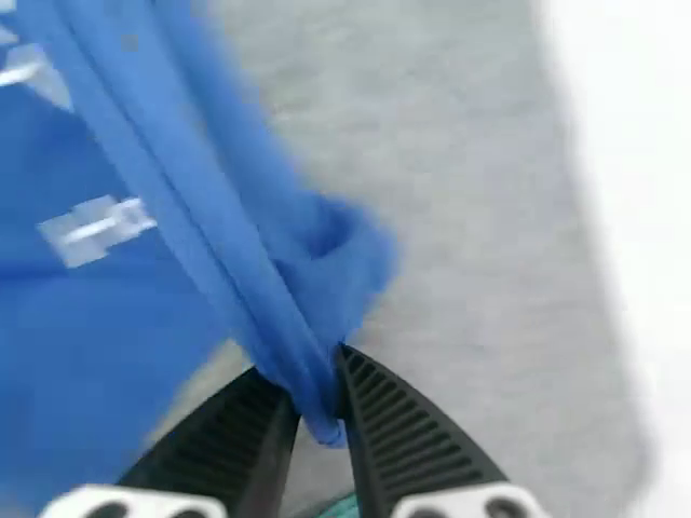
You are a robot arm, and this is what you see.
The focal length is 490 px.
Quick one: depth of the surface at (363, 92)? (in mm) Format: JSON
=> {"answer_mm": 248}
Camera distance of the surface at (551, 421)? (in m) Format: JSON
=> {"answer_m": 0.367}
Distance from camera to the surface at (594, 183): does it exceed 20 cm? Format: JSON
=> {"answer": true}
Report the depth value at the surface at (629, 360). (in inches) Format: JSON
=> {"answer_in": 16.2}
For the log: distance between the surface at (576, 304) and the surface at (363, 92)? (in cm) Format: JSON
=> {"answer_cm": 24.3}
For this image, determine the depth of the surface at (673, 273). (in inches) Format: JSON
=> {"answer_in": 14.5}
